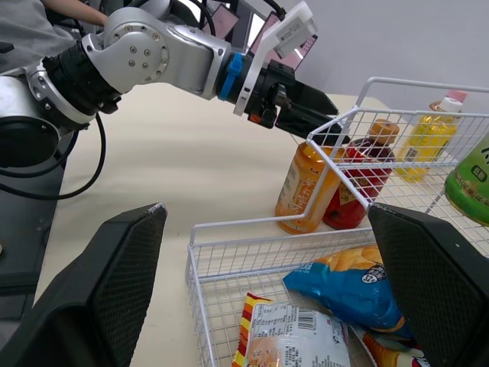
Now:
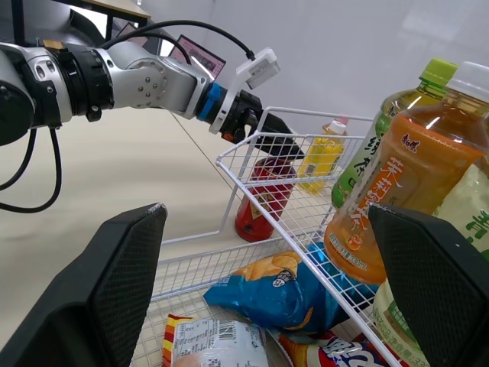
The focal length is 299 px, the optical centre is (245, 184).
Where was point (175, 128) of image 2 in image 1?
hidden
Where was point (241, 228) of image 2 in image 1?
[326, 214]
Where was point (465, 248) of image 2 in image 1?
on the gripper
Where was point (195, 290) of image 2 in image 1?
[275, 272]
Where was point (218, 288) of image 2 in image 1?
[299, 274]
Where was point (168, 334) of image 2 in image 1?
[246, 312]
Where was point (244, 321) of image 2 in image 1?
[326, 313]
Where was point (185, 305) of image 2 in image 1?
[264, 286]
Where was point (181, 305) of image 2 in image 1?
[260, 285]
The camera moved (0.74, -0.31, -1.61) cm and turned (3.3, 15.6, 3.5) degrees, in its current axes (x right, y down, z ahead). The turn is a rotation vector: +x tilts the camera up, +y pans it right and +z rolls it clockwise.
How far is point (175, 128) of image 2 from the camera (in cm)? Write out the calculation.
Same point in image 1: hidden, so can't triangulate
Estimated depth ≈ 67.6 cm
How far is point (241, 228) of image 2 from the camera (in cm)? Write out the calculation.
Same point in image 1: (326, 214)
Lens distortion: small
With the camera's turn undone = (326, 214) rotated by (-3.3, -15.6, -3.5) degrees = (245, 228)
Disparity in x = 245 - 241 = 4 px, too small to triangulate
Estimated depth ≈ 43.5 cm
